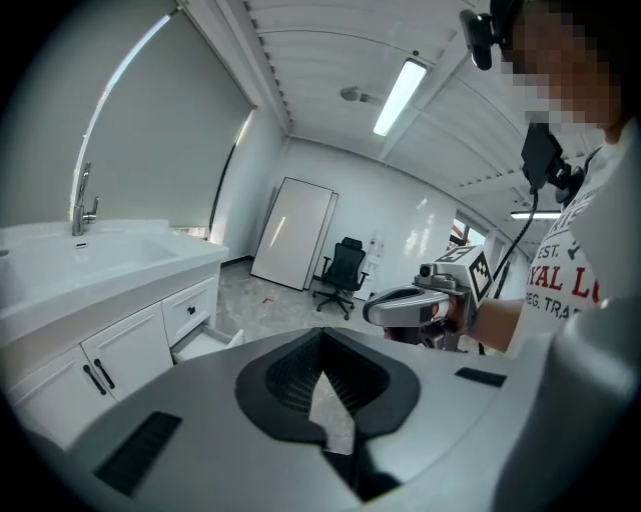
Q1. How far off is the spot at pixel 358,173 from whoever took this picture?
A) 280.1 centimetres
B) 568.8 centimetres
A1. A)

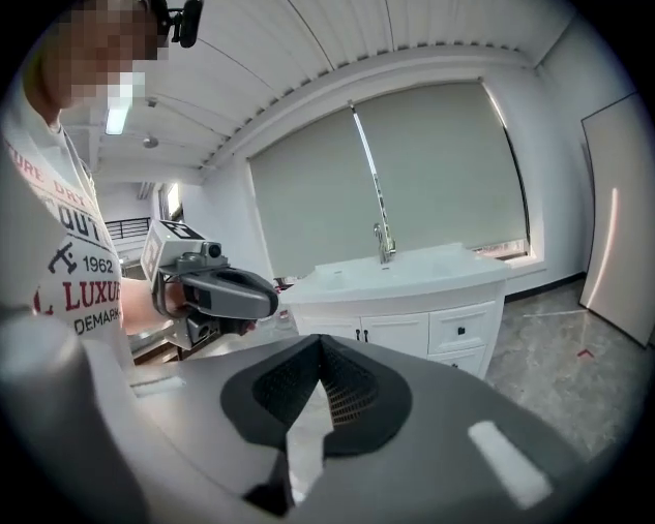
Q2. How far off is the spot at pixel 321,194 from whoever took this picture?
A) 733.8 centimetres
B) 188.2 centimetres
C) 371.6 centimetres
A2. B)

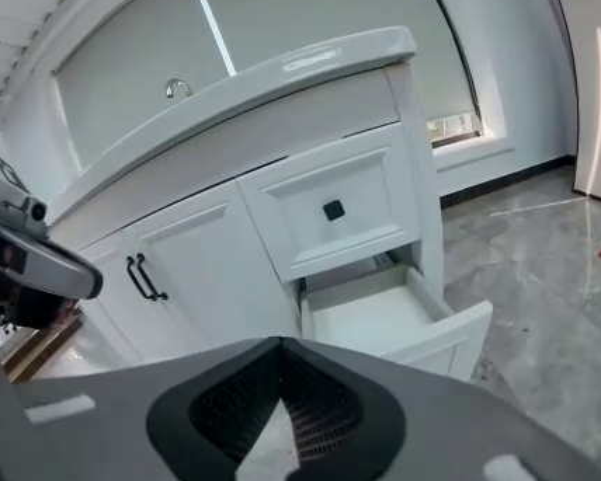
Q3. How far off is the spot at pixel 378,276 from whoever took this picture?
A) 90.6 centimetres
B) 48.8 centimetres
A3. B)

